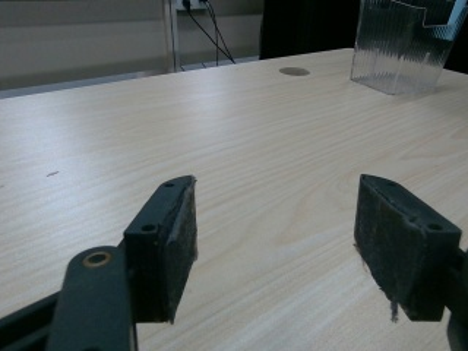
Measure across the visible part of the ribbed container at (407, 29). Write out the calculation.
True span ≈ 12.2 cm
Edge pixels: (356, 47), (451, 47)
Span in pixels = 451 − 356 = 95 px
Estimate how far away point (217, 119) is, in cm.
33.4
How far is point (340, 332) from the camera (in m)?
0.144
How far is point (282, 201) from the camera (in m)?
0.223
